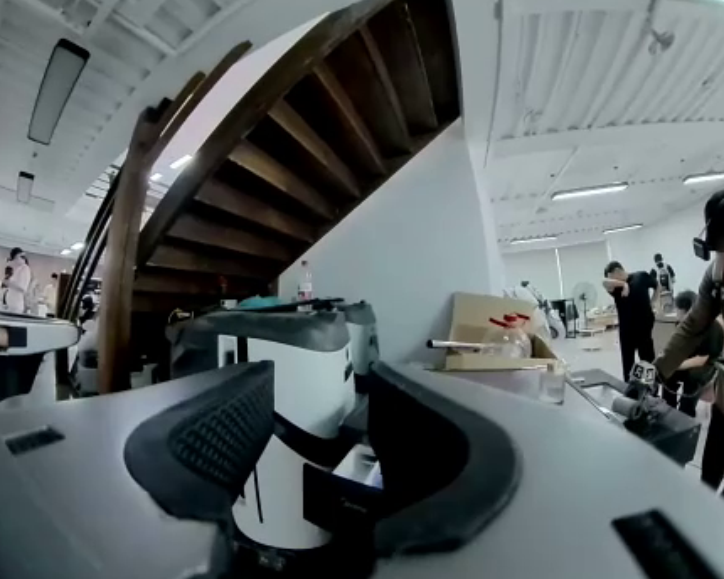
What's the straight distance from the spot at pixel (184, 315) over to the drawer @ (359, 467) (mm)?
approx 1533 millimetres
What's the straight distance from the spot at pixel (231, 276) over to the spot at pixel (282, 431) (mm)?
approx 1453 millimetres
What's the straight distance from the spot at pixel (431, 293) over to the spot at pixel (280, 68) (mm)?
approx 1706 millimetres
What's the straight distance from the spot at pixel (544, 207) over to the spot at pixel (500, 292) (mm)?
approx 2589 millimetres
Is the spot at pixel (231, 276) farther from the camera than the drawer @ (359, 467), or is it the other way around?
the spot at pixel (231, 276)
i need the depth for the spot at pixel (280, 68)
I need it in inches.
Roughly 30.6 inches from the viewpoint.
